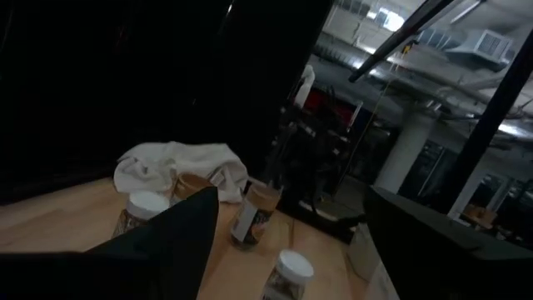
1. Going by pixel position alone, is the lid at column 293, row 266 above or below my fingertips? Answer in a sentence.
The lid at column 293, row 266 appears below the fingertips in the image.
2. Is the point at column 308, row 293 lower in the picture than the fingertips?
Yes.
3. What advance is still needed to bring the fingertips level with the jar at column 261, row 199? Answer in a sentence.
The axial distance from the jaws to the jar at column 261, row 199 is 32.3 cm.
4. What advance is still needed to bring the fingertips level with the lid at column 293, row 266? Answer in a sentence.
The axial distance from the jaws to the lid at column 293, row 266 is 14.4 cm.
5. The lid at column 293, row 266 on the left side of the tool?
no
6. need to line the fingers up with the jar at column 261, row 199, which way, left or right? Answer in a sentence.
To bring the tool in line with the jar at column 261, row 199, nudge it left.
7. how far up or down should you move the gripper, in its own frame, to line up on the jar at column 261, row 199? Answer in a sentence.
The TCP, moving up or down in the tool frame to center on the jar at column 261, row 199, needs to go 18.5 cm down.
